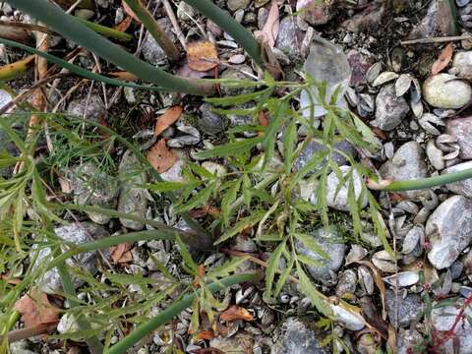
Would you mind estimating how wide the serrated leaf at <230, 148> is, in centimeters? approximately 0.9 cm
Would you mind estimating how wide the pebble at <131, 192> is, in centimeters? approximately 2.2 cm
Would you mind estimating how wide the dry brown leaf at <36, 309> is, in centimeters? approximately 3.2 cm
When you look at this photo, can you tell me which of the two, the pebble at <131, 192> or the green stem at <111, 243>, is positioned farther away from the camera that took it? the pebble
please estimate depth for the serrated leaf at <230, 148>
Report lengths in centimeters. approximately 63.2 cm
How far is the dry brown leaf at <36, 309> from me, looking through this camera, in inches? approximately 32.4 in
